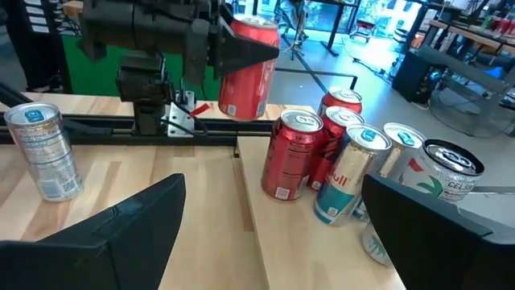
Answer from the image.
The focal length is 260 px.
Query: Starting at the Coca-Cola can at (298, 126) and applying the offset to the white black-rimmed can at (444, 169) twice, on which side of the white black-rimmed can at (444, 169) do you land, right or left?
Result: Right
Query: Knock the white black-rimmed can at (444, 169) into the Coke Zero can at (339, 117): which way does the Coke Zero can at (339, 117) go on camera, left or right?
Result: Left
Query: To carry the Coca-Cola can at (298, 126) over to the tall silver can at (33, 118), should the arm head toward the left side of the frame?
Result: Yes
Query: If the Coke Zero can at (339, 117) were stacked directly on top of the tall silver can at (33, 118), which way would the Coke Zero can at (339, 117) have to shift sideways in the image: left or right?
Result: Left
